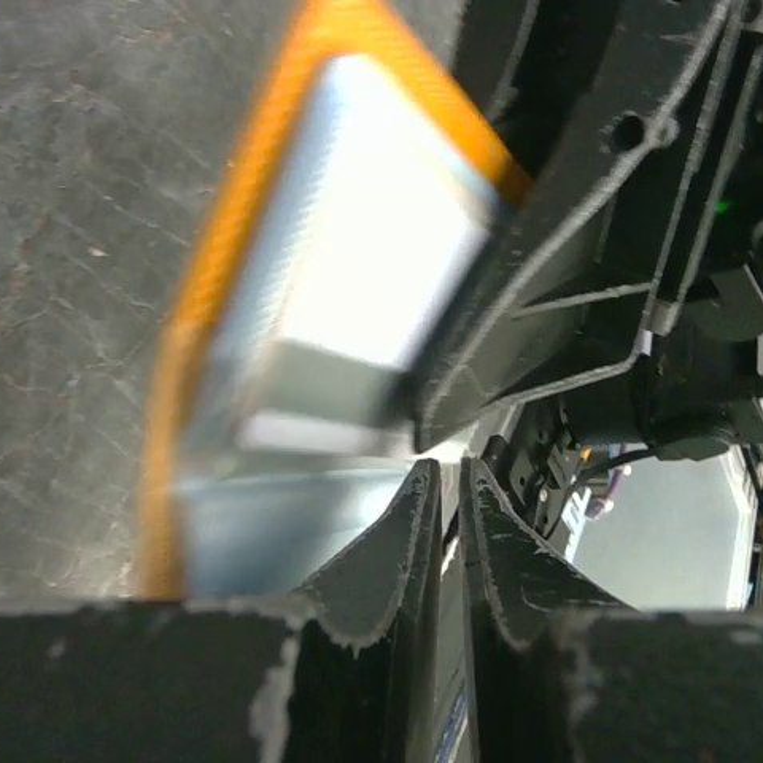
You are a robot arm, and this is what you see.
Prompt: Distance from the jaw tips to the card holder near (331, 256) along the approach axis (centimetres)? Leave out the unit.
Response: 1.0

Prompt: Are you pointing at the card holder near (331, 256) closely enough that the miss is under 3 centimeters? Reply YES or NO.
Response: NO

